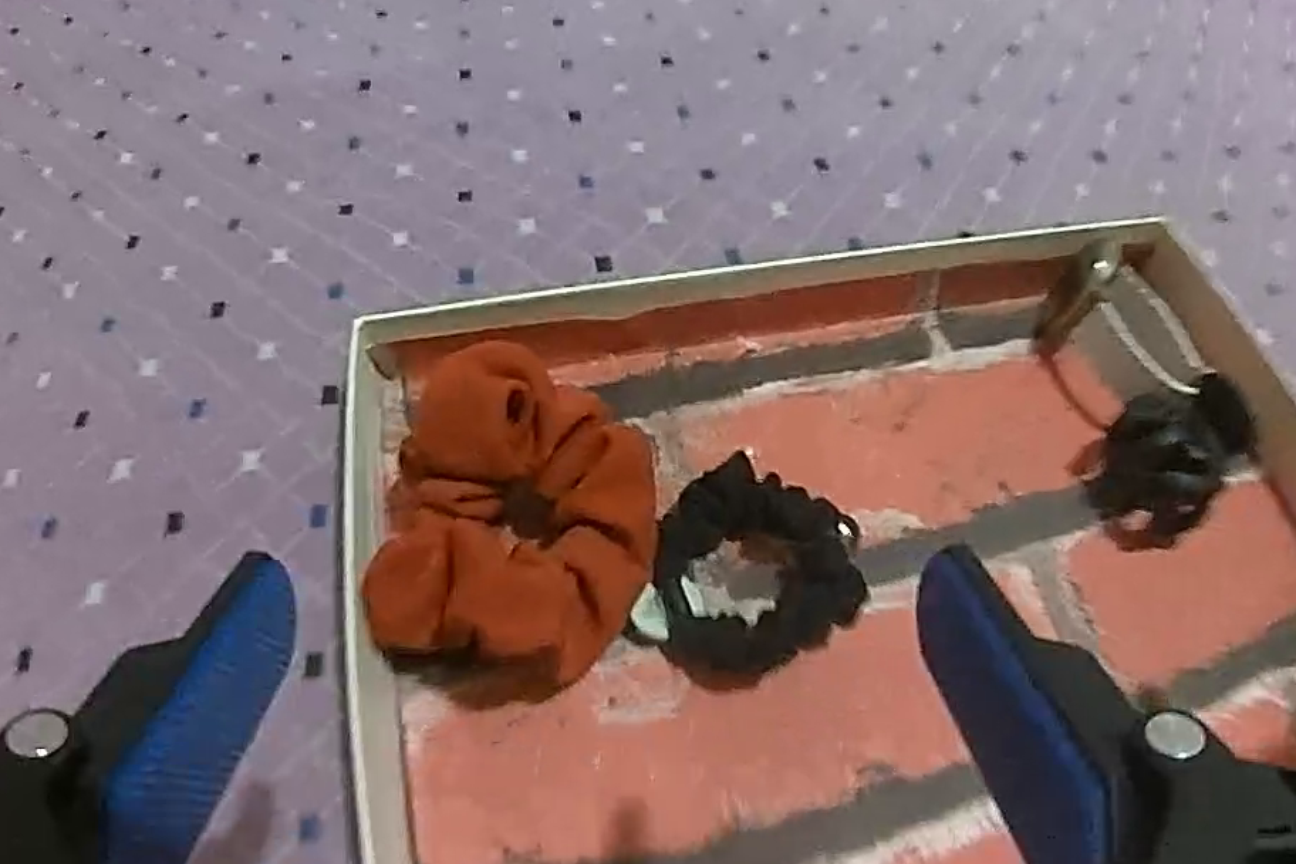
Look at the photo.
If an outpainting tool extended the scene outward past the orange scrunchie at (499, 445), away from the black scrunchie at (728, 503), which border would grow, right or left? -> Left
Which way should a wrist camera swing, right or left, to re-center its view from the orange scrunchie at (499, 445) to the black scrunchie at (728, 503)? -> Right
